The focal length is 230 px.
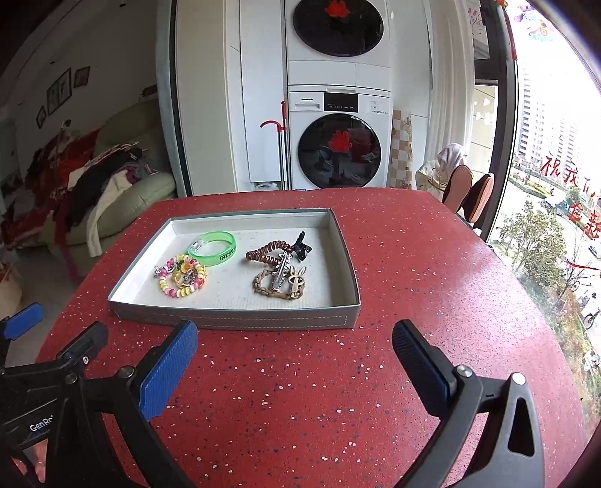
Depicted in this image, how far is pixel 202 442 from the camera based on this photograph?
13.0 centimetres

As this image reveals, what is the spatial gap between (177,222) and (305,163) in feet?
3.499

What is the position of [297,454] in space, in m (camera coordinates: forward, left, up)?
(0.127, -0.002, -0.150)

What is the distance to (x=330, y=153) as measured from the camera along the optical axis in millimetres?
1238

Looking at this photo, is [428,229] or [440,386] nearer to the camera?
[440,386]

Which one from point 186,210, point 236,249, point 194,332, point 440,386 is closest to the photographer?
point 440,386

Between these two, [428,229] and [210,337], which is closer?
[210,337]

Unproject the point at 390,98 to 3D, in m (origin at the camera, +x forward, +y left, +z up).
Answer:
(1.007, -0.545, 0.896)

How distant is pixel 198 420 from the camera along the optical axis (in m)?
0.146

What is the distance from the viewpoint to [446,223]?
0.400 metres

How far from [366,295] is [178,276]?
9.55 inches

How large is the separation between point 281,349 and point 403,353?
5.59 inches

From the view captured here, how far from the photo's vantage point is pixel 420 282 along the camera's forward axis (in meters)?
0.274

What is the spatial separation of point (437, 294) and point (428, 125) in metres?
1.531

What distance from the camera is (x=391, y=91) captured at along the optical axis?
0.977 m

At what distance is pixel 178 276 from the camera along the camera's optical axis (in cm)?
28.2

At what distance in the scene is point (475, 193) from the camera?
2.444ft

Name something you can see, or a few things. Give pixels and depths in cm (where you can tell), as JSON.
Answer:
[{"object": "brown coil hair tie", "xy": [263, 251]}, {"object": "green bangle", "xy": [213, 247]}, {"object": "grey tray", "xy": [240, 320], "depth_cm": 21.3}, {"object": "braided brown bracelet", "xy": [265, 291]}, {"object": "red speckled table", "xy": [300, 393], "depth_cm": 17.1}]
